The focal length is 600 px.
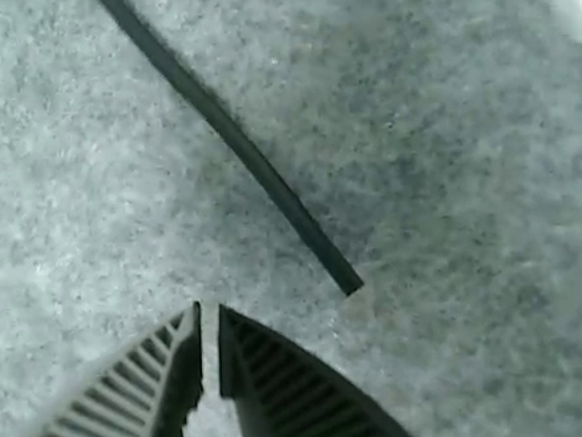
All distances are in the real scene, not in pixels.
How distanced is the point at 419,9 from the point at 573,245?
59 mm

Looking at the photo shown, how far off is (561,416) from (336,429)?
74mm

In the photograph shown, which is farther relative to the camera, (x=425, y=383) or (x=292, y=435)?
(x=425, y=383)

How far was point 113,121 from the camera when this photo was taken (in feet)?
0.45

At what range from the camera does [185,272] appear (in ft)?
0.46

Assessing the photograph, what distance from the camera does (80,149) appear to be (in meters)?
0.14

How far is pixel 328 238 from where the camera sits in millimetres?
135

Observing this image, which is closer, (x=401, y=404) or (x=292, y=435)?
(x=292, y=435)

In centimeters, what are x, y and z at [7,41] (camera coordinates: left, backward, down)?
(6.6, -13.7, -4.1)

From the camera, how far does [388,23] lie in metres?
0.13

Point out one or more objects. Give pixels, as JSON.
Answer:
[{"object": "black cable", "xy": [246, 152]}]

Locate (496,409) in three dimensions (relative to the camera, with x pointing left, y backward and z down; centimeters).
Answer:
(-4.6, -13.9, 4.3)

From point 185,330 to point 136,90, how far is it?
5.7 centimetres

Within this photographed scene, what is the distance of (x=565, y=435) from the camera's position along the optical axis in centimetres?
13.9

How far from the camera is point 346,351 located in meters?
0.14

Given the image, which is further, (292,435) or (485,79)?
(485,79)

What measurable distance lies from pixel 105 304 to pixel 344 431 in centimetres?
7.6

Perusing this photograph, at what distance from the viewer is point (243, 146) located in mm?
134
